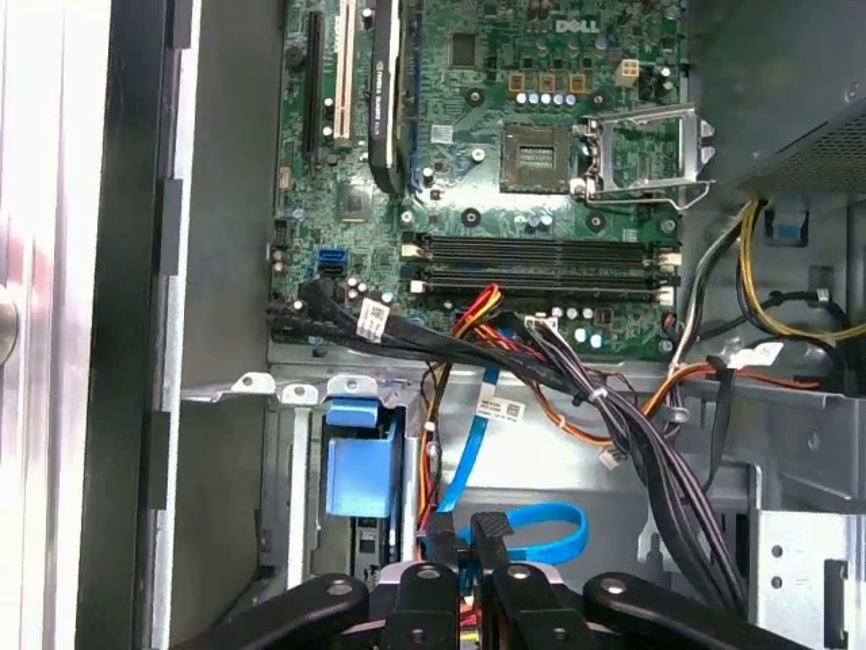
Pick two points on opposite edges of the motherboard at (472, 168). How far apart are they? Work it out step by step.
True span ~ 24.2 cm
Edges: (279, 155), (688, 183)
Span in pixels = sqrt((688 - 279)**2 + (183 - 155)**2) = 410 px
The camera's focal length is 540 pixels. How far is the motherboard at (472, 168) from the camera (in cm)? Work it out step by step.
Distance = focal length * true span / span in pixels = 540 * 24.2 / 410 = 31.9 cm
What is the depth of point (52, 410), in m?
0.353
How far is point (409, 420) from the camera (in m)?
0.203
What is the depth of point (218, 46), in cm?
23.2
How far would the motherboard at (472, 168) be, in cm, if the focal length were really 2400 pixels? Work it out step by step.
Distance = focal length * true span / span in pixels = 2400 * 24.2 / 410 = 141.7 cm
